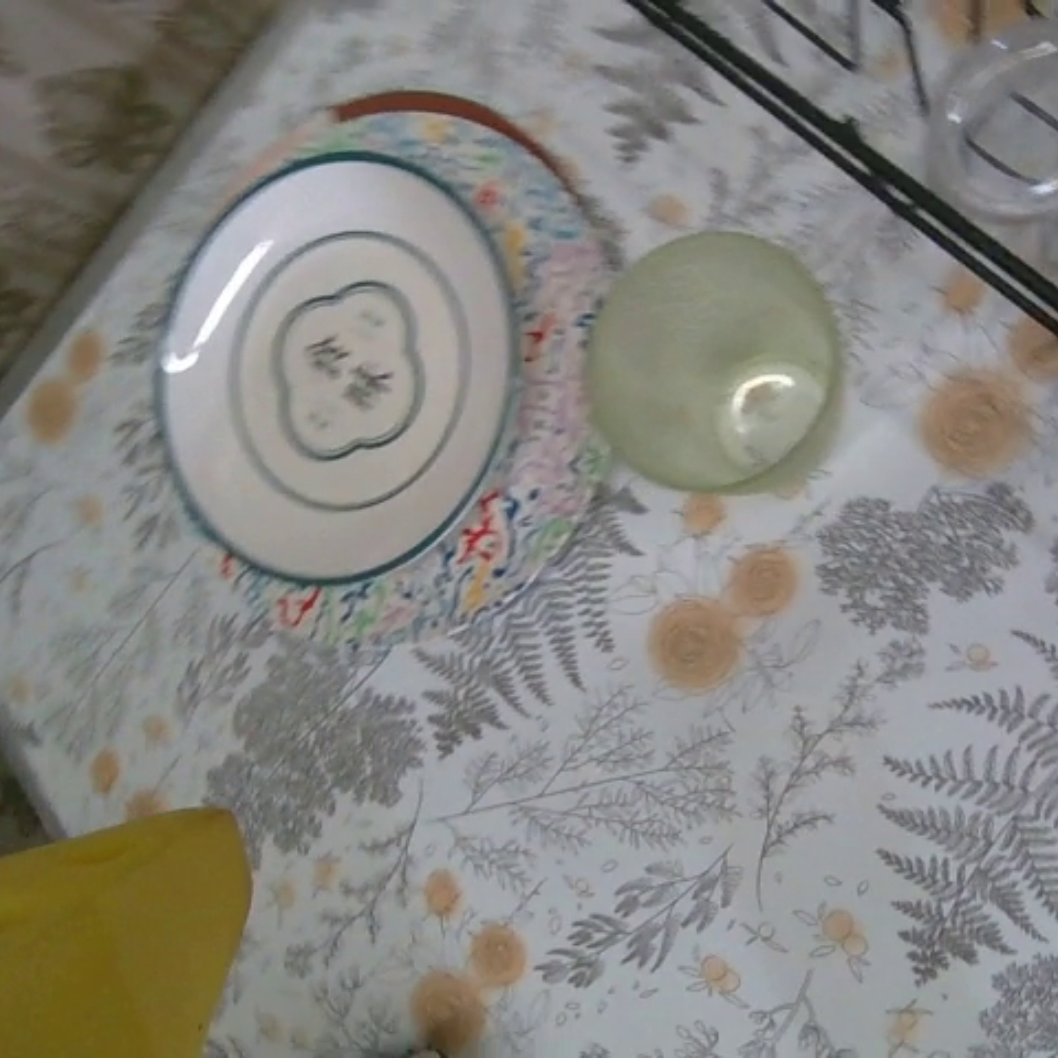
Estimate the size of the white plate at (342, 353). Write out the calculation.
True size ~ 19.7 cm
Edge pixels: (293, 579), (385, 157)
Size in the image = sqrt((385 - 293)**2 + (579 - 157)**2) = 432 px
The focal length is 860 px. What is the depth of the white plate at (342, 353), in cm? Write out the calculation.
Distance from the camera = focal length * true size / size in the image = 860 * 19.7 / 432 = 39.2 cm
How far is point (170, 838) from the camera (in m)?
0.083
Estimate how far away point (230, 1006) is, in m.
0.446
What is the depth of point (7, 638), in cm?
50.6
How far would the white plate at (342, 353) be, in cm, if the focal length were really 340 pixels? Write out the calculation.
Distance from the camera = focal length * true size / size in the image = 340 * 19.7 / 432 = 15.5 cm
